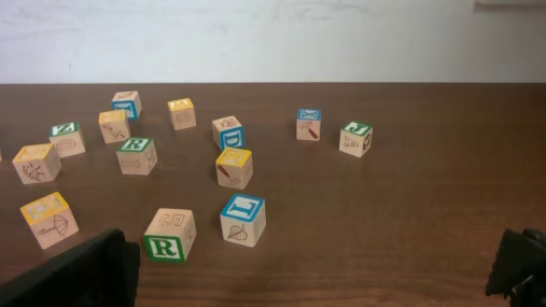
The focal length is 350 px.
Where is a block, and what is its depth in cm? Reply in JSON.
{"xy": [49, 215], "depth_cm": 29.6}
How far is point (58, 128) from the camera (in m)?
0.418
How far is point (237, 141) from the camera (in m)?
0.437
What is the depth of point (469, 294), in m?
0.270
